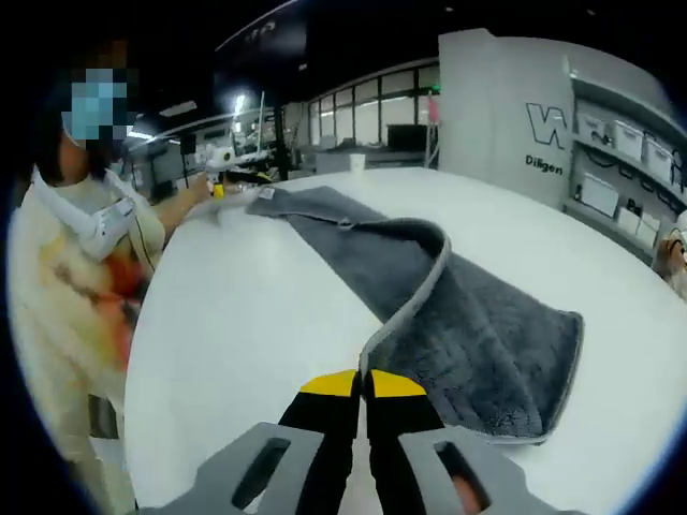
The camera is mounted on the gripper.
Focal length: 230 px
Q: Has the point at (470, 280) got more than 60 cm of space between it and the camera?
A: no
Q: From this vantage point, how far off is the point at (350, 362)?
A: Roughly 17.3 cm from the viewpoint.
Q: What's the z-distance of the point at (250, 278) from the camera?
A: It's about 27.7 cm away.
Q: Which is nearer to us in this shot, the point at (287, 292) or the point at (468, 123)?
A: The point at (287, 292) is nearer.
Q: Depth to the point at (477, 165), please.
A: The camera is 220.4 cm from the point at (477, 165).
